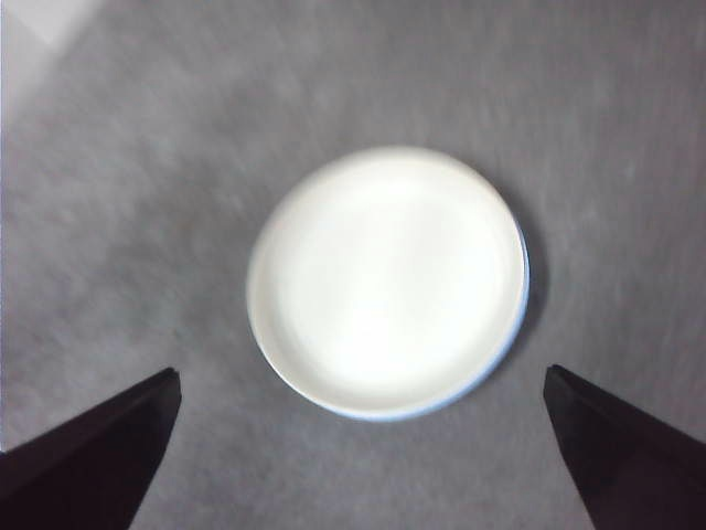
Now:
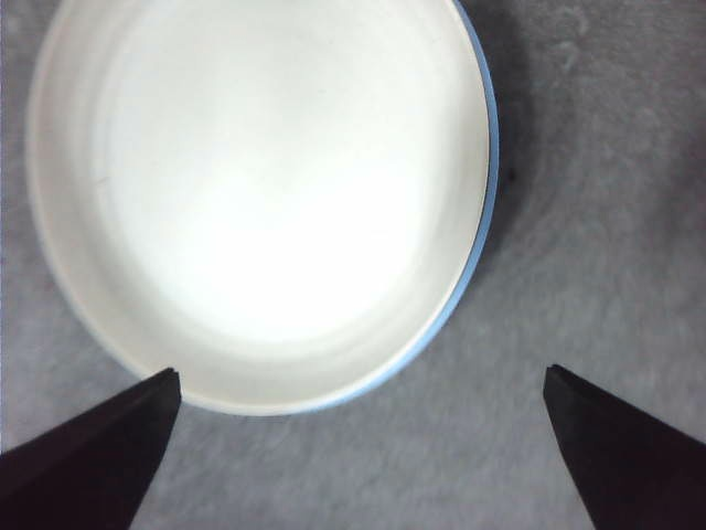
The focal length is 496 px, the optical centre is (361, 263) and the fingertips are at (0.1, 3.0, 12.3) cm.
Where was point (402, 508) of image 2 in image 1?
[456, 512]
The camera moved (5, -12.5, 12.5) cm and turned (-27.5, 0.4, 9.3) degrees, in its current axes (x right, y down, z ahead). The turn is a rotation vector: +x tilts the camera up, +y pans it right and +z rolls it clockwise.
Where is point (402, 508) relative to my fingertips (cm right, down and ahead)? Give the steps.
Match in image 1: (456, 512)
Lens distortion: small
With the camera's turn undone = (456, 512) rotated by (27.5, -0.4, -9.3) degrees = (460, 241)
Parallax in y = 241 - 508 = -267 px
Pixels from centre = 241 - 263 = -22 px
Depth = (focal length * move down - pixels from centre * move ahead) / parallax = (496 * (-12.5) - (-22) * 12.5) / (-267) = (-6200 - (-275)) / (-267) = -5925 / (-267) = 22.2 cm
Right of the camera = (x - centre x) * depth / focal length = (402 - 361) * 22.2 / 496 = 1.8 cm
Down from the camera = (y - centre y) * depth / focal length = (508 - 263) * 22.2 / 496 = 11.0 cm
From the fingertips = (right, down, depth) - fingertips = (1.8, 11.0, 22.2) - (0.1, 3.0, 12.3) = (1.7, 8.0, 9.9) cm
Is that point where the fingertips would close? no
